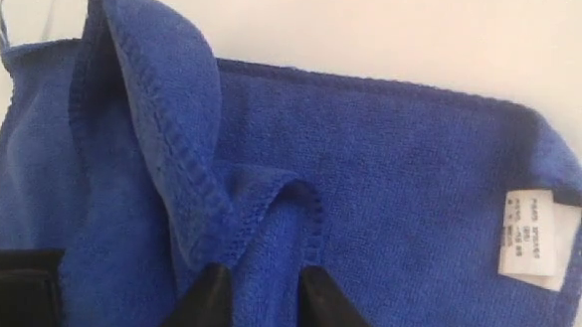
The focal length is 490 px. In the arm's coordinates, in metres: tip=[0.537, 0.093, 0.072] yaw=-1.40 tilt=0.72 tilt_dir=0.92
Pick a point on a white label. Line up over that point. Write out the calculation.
White label: pixel (539, 237)
Going straight down, the gripper lands at: (348, 288)
Offset right in the picture ≈ 0.060 m
Offset up in the picture ≈ 0.018 m
Picture right, in the arm's axes = (cos(yaw), sin(yaw)) = (cos(-1.40), sin(-1.40)) = (0.170, -0.985)
Picture up, in the arm's axes = (-sin(yaw), cos(yaw)) = (0.985, 0.170)
Move = offset right * picture right + offset up * picture up = 0.060 * (0.170, -0.985) + 0.018 * (0.985, 0.170) = (0.028, -0.056) m
Goal = tip + move = (0.537, 0.093) + (0.028, -0.056) = (0.565, 0.037) m
Distance to move = sqrt(0.028^2 + (-0.056)^2) = 0.063 m
Lined up already (within 0.02 m)? 0.063 >= 0.02, so no
